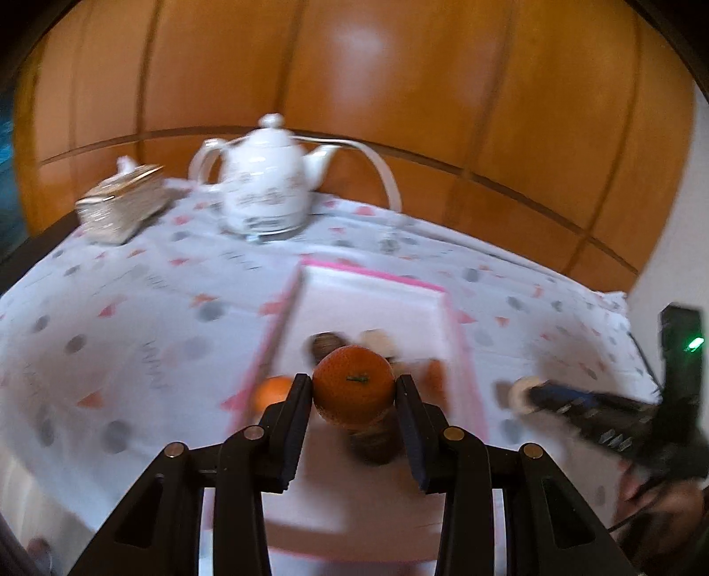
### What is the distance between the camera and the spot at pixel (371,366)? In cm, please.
11.4cm from the camera.

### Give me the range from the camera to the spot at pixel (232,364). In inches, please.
It's roughly 9.1in from the lens.

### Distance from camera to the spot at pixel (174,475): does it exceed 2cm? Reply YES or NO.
YES

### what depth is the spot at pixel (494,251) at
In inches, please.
Estimated at 21.6in.

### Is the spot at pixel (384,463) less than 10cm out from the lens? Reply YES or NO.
NO

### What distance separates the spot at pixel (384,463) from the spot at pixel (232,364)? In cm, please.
It comes to 15.7cm.

